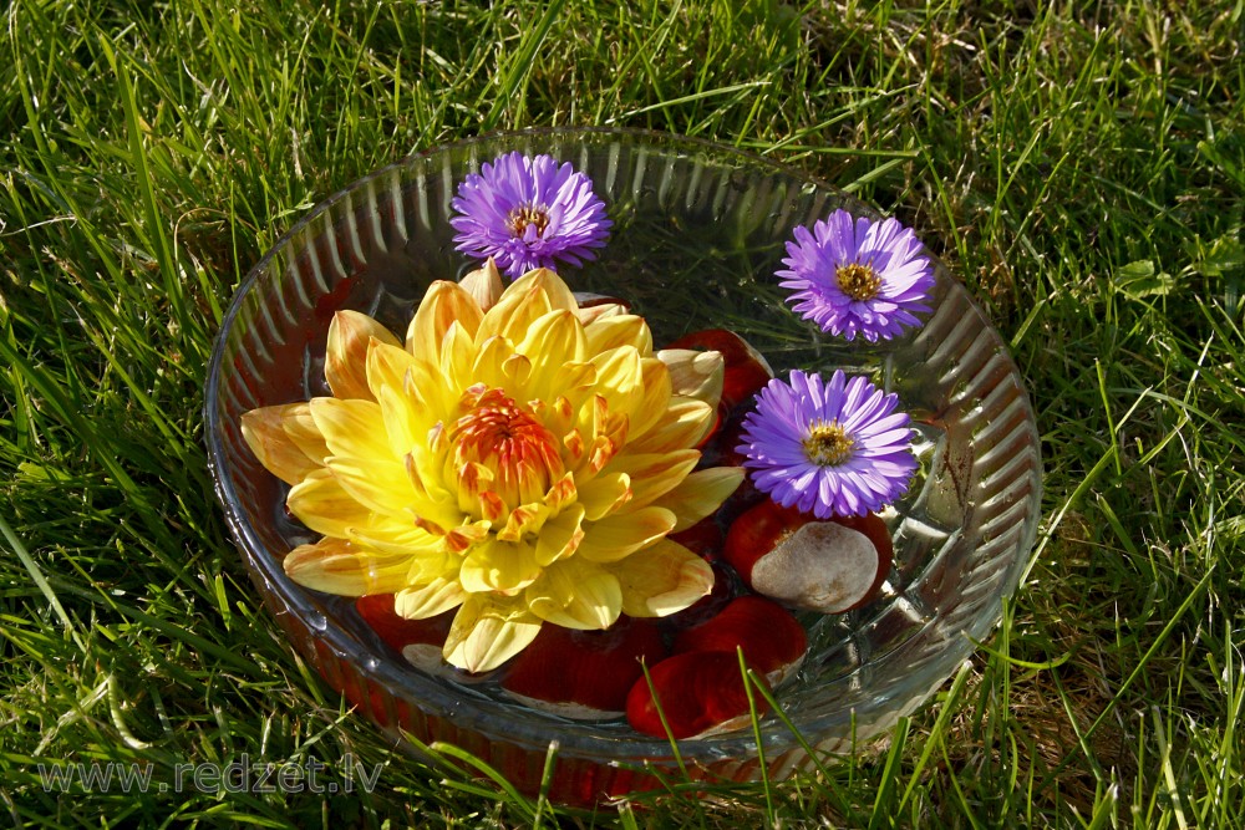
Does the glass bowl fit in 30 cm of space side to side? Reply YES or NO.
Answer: YES
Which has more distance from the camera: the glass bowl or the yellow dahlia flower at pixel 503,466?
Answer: The glass bowl
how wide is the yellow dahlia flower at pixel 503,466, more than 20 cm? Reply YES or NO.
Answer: NO
